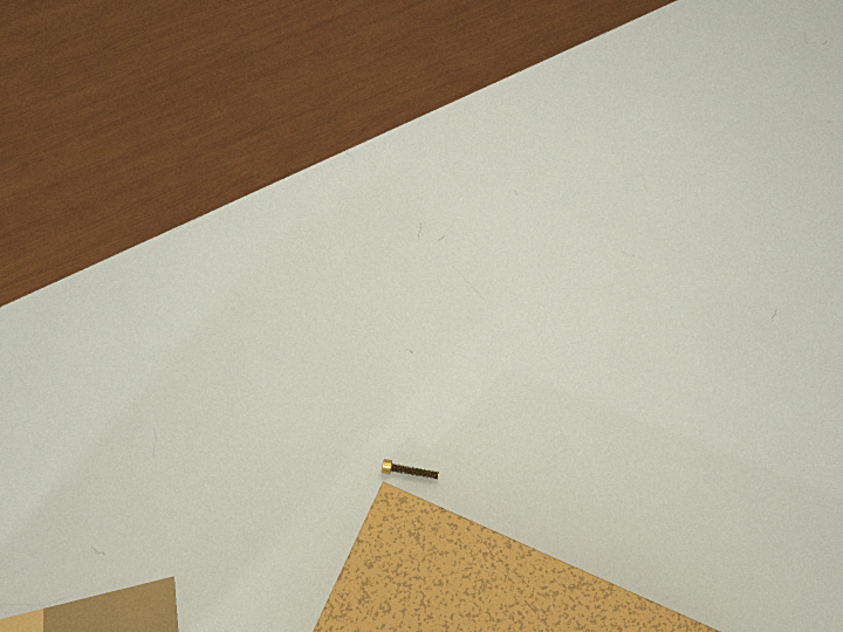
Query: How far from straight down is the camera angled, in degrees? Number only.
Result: 27
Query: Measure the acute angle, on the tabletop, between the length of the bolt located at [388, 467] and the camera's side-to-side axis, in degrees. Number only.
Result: 10
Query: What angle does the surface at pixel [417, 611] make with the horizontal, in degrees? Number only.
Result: 0
